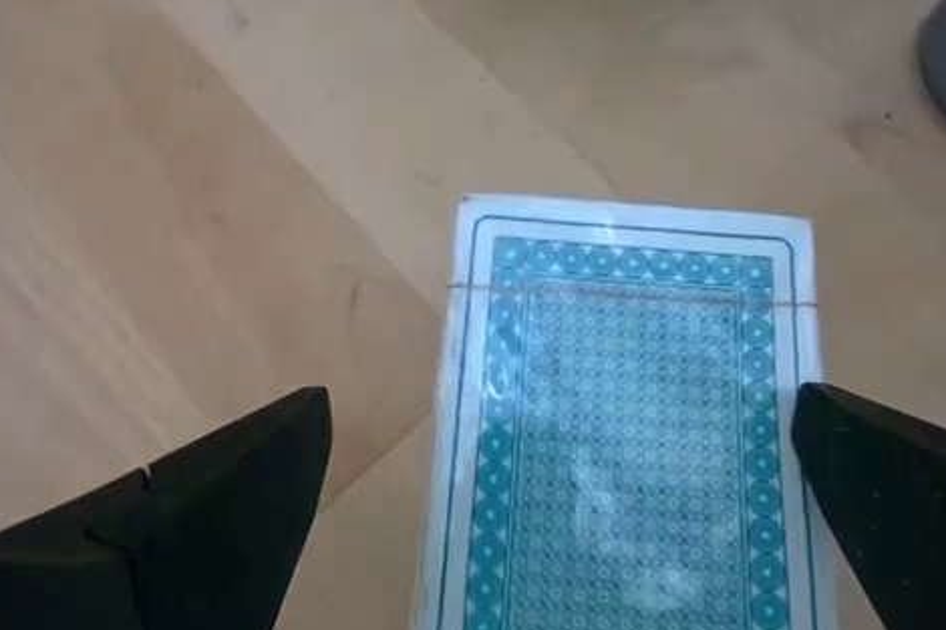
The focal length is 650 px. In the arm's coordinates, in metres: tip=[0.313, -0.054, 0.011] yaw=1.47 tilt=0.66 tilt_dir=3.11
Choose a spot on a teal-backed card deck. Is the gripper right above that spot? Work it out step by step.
Teal-backed card deck: pixel (626, 435)
Going straight down, the gripper lands at: (559, 419)
Offset right in the picture ≈ 0.012 m
Offset up in the picture ≈ -0.003 m
Picture right, in the arm's axes = (cos(yaw), sin(yaw)) = (cos(1.47), sin(1.47)) = (0.101, 0.995)
Picture up, in the arm's axes = (-sin(yaw), cos(yaw)) = (-0.995, 0.101)
Move = offset right × picture right + offset up × picture up = 0.012 × (0.101, 0.995) + (-0.003) × (-0.995, 0.101) = (0.004, 0.012) m
New position = tip + move = (0.313, -0.054) + (0.004, 0.012) = (0.317, -0.042) m
Length of the move = √(0.004² + 0.012²) = 0.013 m
Lined up (within 0.02 m)? 0.013 < 0.02, so yes
